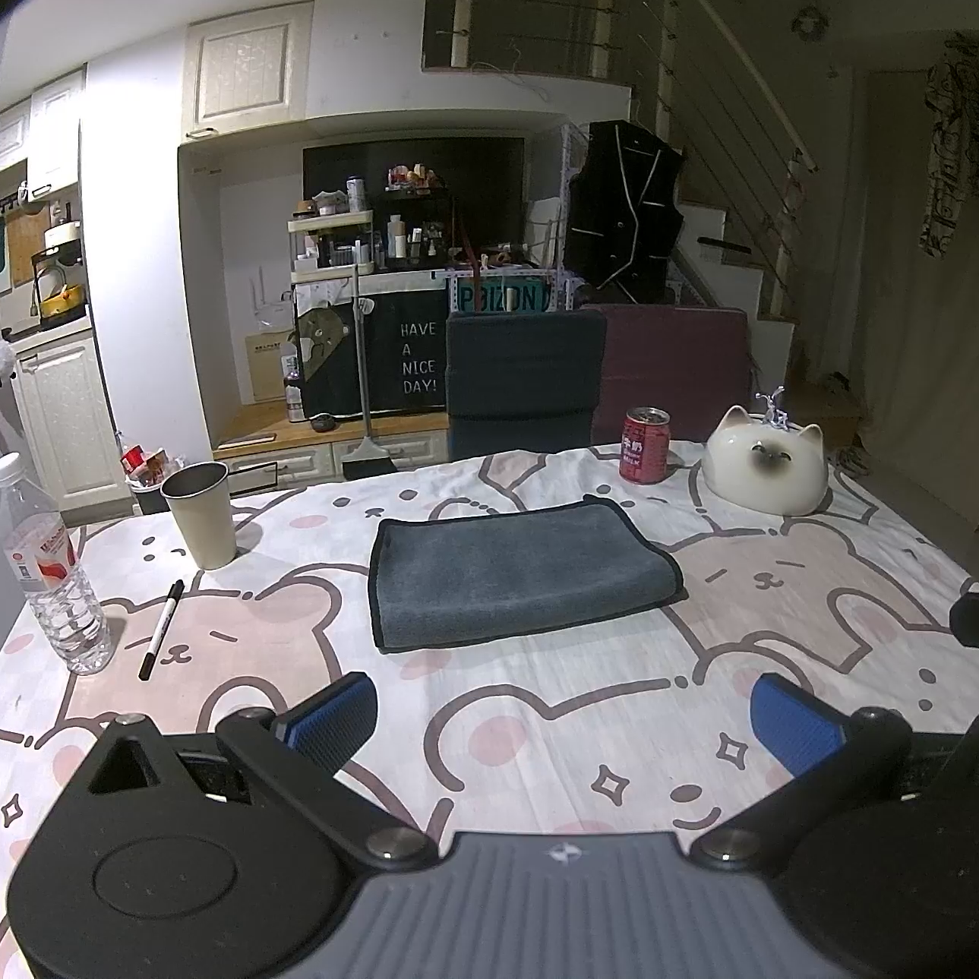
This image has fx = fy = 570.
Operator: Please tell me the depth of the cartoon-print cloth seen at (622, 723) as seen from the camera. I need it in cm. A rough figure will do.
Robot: 43 centimeters
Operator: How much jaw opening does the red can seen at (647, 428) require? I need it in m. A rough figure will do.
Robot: 0.06 meters
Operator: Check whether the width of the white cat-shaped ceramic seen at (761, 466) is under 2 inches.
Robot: no
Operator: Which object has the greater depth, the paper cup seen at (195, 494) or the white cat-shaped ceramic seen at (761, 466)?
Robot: the white cat-shaped ceramic
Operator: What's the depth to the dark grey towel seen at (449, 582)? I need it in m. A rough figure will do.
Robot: 0.54 meters
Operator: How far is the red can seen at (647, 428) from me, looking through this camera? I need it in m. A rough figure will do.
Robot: 0.72 meters
